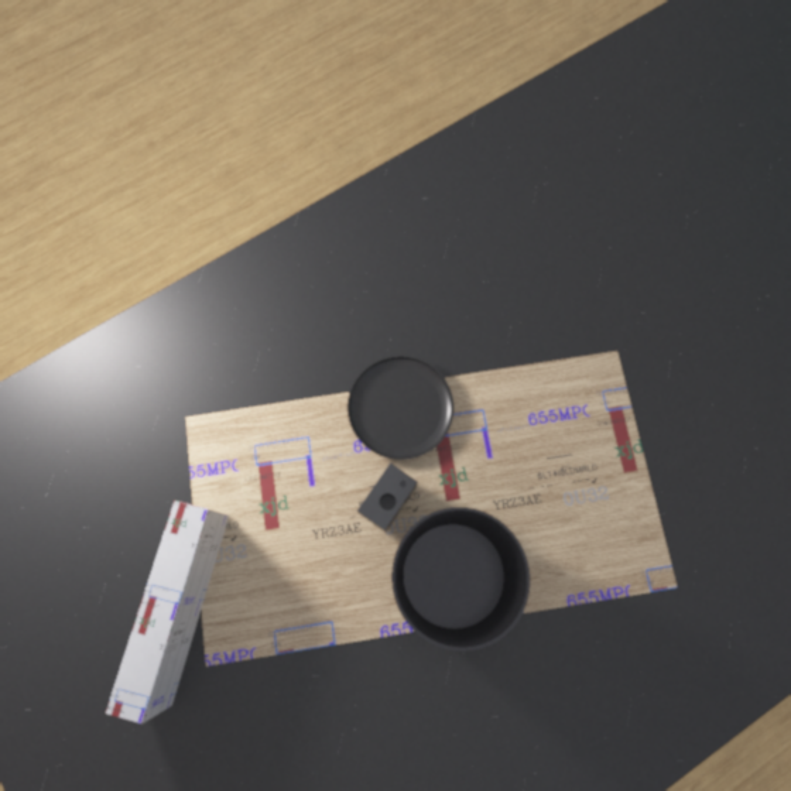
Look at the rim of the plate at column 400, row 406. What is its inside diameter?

0.14 m

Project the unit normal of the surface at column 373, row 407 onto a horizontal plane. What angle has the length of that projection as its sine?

0 deg

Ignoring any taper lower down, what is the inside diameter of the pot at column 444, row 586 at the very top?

0.14 m

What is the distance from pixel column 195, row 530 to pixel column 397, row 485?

0.23 m

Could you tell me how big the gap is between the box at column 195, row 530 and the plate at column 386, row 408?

0.19 m

